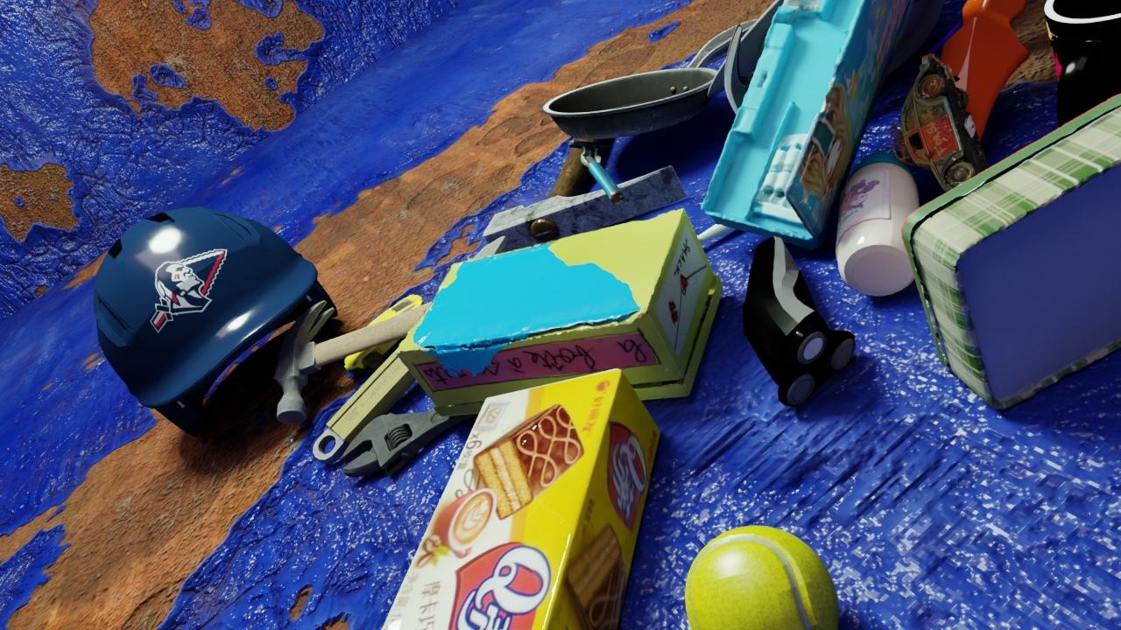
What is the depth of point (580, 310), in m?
0.564
